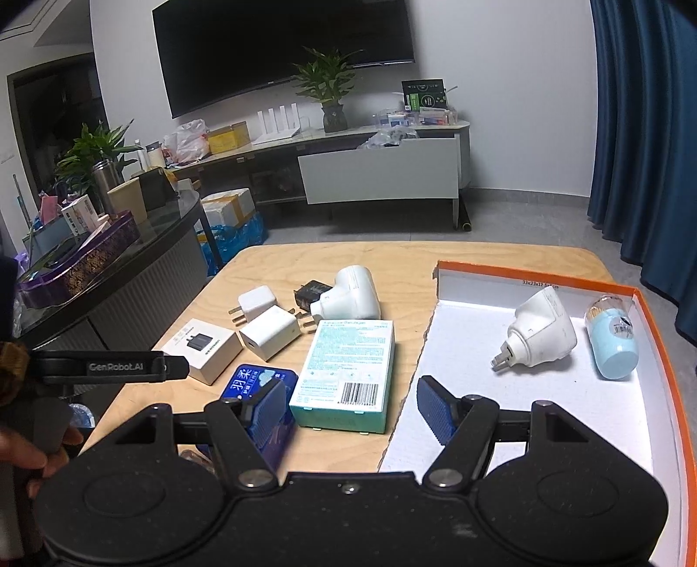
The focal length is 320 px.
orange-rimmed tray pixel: 595,414
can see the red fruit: no
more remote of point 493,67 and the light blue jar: point 493,67
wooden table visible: yes
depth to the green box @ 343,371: 248 mm
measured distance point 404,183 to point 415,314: 917 mm
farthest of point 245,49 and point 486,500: point 245,49
